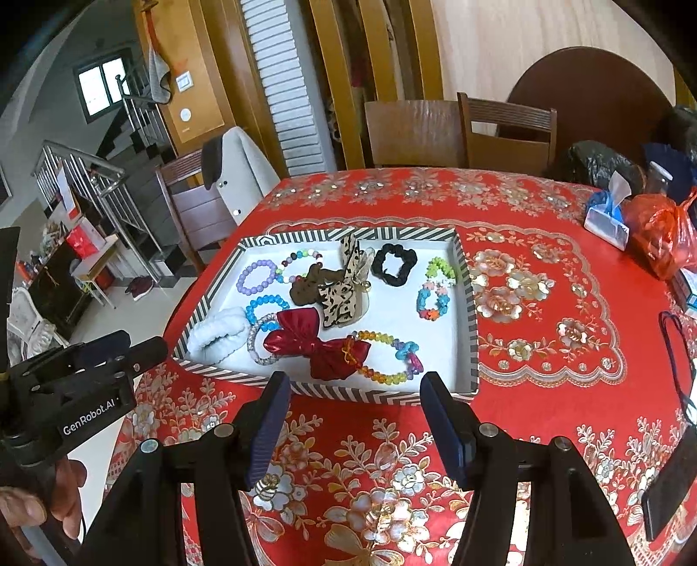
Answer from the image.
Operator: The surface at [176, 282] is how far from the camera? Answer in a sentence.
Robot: The surface at [176, 282] is at a depth of 1800 mm.
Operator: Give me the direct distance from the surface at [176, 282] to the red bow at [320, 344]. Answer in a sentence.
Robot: The surface at [176, 282] and the red bow at [320, 344] are 2059 mm apart.
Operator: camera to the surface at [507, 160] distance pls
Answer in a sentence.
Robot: Looking through the camera, the surface at [507, 160] is about 733 mm away.
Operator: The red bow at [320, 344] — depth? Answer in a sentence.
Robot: Seen from the camera, the red bow at [320, 344] lies at a depth of 267 mm.
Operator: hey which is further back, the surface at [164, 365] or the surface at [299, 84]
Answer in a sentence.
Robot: From the camera's viewpoint, the farther of the surface at [164, 365] and the surface at [299, 84] is the surface at [299, 84].
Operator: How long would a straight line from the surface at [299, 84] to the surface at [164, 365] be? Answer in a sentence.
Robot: As the crow flies, the surface at [299, 84] to the surface at [164, 365] is 1066 mm.
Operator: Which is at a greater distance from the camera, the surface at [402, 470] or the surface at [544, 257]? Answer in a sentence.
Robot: Out of the surface at [402, 470] and the surface at [544, 257], the one further from the camera is the surface at [544, 257].
